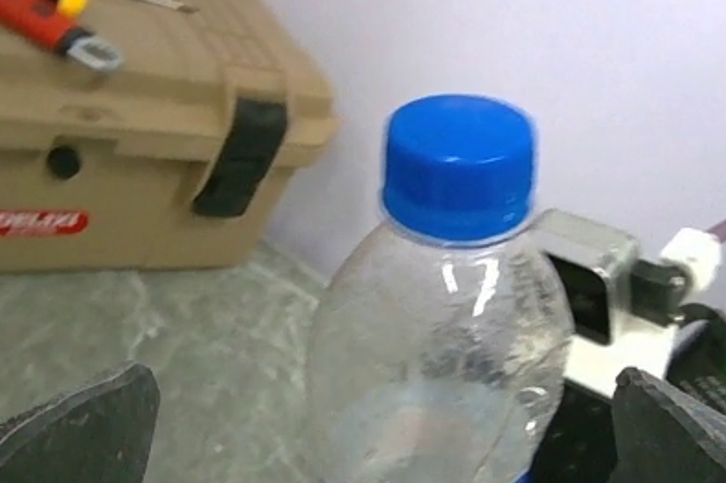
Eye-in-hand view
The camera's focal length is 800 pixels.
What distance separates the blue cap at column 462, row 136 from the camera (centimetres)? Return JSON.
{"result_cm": 15}
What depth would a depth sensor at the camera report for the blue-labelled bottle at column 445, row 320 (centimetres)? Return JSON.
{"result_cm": 16}
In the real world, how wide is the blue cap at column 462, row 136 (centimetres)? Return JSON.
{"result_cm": 3}
